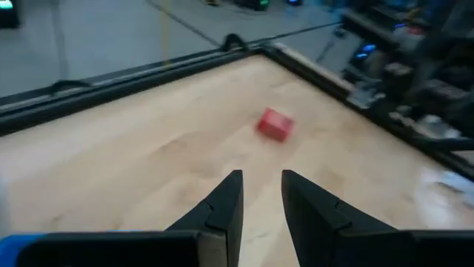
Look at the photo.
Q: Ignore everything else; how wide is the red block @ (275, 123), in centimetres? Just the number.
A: 5.3
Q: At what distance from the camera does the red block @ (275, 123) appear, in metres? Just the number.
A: 0.411
